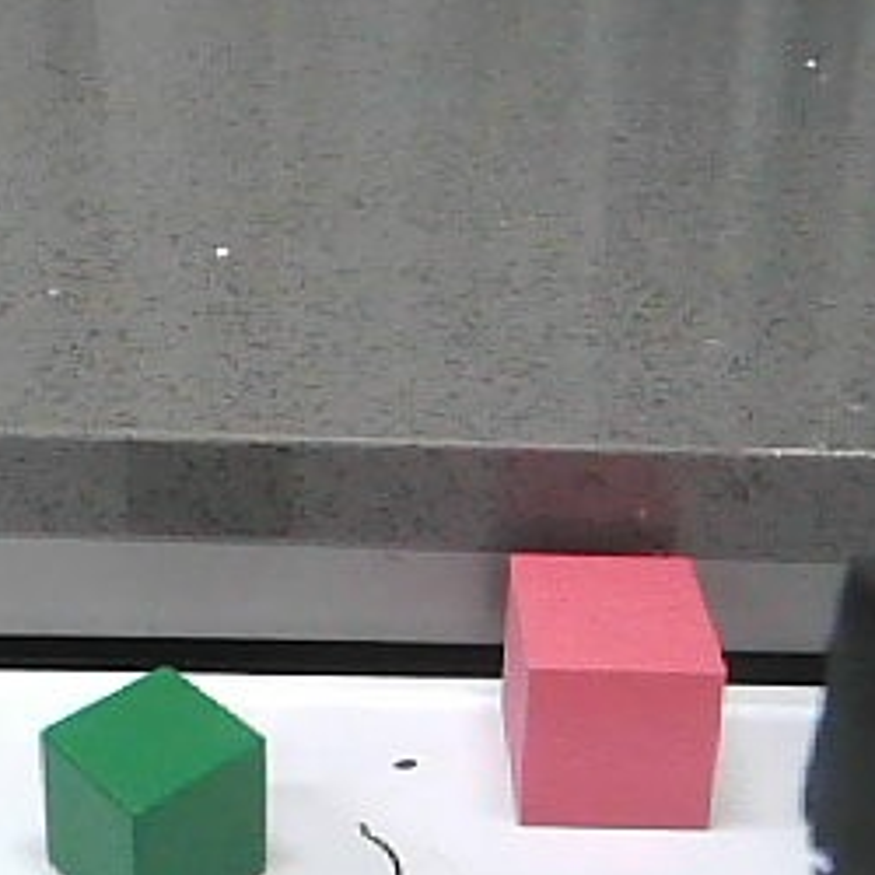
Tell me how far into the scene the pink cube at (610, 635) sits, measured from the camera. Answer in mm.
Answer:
Roughly 527 mm.
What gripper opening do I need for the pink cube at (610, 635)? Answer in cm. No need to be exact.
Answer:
I'd say 7 cm.
